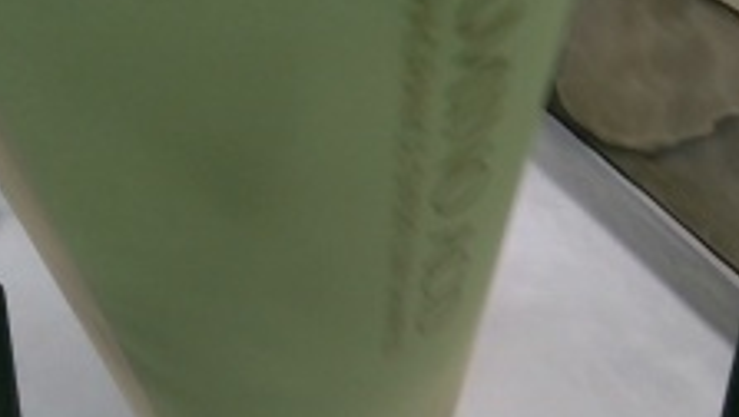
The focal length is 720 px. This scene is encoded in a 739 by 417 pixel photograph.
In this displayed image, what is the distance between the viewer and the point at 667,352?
22.3 cm

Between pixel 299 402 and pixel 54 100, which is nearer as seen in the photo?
pixel 54 100

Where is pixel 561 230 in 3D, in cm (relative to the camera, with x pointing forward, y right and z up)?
(25.4, 6.5, -0.8)

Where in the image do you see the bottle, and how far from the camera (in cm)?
[266,200], 7.4 cm

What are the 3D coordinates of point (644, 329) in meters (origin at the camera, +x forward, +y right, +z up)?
(0.229, 0.084, -0.038)

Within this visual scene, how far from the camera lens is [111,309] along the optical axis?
0.094m

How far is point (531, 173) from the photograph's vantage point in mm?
271

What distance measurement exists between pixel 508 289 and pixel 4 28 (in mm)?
197

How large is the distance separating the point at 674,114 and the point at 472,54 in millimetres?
188

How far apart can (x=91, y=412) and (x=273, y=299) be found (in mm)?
150

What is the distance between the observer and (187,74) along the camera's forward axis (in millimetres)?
62

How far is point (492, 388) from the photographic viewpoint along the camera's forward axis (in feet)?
0.704

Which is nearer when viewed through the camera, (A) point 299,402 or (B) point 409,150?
(B) point 409,150

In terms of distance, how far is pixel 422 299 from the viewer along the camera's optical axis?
96 mm

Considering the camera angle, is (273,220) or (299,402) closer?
(273,220)

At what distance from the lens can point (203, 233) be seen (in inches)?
3.03

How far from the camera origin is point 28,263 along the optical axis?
242 mm

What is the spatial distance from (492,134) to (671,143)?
7.18 inches
